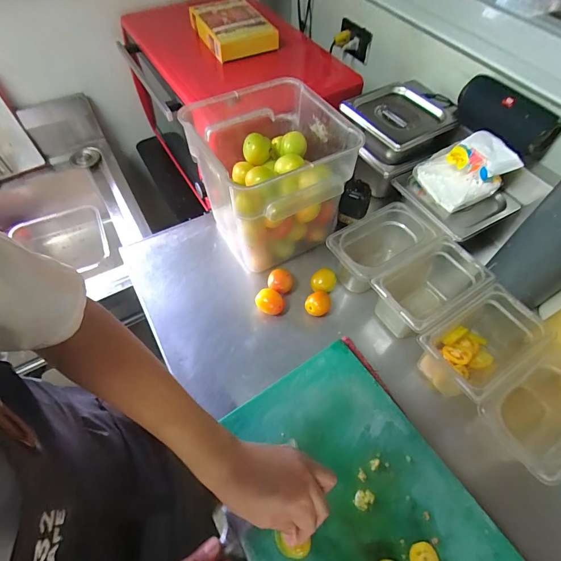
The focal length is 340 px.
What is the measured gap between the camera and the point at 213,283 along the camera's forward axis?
24.75 inches

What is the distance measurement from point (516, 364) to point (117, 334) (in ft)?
1.650

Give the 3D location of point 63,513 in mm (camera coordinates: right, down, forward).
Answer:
(-165, 177, 258)

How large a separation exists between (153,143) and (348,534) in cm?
113.9

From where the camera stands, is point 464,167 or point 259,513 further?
point 464,167

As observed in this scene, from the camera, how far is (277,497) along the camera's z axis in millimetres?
343

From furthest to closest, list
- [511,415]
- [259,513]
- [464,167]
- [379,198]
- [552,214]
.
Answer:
[379,198] → [464,167] → [511,415] → [552,214] → [259,513]

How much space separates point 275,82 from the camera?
0.572 meters

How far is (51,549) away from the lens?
0.798ft

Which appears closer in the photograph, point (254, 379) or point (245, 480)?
point (245, 480)

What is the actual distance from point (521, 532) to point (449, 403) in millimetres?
193

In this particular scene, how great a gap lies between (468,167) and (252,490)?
1.902ft

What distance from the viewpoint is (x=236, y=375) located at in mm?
534

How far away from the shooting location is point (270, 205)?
1.550 feet

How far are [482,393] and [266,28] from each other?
0.846m

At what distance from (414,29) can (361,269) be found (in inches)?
23.81

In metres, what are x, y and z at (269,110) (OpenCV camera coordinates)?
(-0.019, -0.303, 0.604)

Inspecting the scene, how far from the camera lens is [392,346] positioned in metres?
0.567

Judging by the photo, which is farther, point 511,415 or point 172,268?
point 172,268

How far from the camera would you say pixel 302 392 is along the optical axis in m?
0.504

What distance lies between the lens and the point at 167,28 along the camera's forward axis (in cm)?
81.9

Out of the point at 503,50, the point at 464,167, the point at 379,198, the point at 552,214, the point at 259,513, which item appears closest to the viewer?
the point at 259,513

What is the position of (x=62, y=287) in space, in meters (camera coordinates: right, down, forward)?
(-0.213, 0.007, 0.331)
